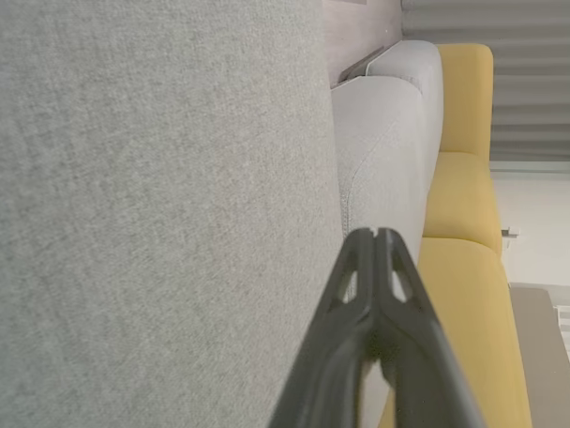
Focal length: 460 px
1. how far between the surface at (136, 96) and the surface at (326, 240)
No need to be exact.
Around 22 centimetres
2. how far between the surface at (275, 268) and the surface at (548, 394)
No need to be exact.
Around 147 centimetres
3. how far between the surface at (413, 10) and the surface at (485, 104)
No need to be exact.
Around 110 centimetres
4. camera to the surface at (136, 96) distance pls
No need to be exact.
Around 16 centimetres
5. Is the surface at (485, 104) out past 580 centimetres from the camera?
No
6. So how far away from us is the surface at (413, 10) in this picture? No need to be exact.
Around 333 centimetres
